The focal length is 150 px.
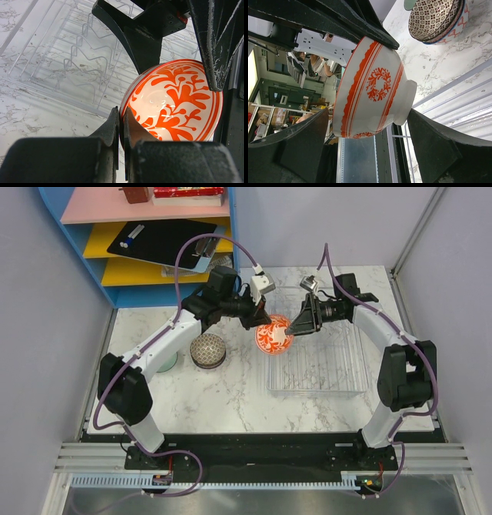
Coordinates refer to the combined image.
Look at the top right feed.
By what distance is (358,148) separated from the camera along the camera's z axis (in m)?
0.671

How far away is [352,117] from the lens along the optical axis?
0.387 feet

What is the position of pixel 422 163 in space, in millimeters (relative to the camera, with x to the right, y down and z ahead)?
(40, 53, 110)

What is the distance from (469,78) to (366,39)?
0.259 metres

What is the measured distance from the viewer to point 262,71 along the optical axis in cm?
466.3

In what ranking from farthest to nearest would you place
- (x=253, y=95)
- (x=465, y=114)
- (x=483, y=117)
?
(x=253, y=95) → (x=465, y=114) → (x=483, y=117)

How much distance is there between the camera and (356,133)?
128mm

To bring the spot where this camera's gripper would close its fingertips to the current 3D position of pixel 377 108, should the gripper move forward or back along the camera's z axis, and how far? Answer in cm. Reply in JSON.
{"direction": "back", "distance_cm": 3.0}

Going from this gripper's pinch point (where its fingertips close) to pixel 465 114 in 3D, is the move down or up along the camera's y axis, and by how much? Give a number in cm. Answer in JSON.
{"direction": "down", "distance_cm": 2.2}

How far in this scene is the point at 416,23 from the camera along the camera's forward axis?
1.177 ft

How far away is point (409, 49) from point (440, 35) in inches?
7.93

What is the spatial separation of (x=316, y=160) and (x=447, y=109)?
0.294m

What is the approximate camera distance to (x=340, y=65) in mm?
1589

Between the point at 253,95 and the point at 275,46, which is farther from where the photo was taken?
the point at 253,95

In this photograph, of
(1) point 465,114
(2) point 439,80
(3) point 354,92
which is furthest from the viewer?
(2) point 439,80

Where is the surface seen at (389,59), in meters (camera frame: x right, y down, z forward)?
(0.017, -0.028, 0.127)

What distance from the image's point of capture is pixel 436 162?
0.087m

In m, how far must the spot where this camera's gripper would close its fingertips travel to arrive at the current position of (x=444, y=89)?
0.124

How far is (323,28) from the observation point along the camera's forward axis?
0.129 m

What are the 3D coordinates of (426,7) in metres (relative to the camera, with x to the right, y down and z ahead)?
(0.136, -0.198, 0.349)

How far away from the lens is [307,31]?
0.478 meters

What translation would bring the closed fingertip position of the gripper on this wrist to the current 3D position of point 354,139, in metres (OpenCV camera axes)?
(-0.074, 0.218, 0.594)

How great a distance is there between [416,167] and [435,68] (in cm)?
25.2

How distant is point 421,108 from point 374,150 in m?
0.266

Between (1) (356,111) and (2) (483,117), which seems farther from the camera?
(2) (483,117)

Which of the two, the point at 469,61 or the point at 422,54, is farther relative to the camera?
the point at 422,54

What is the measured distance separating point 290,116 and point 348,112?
4356 mm
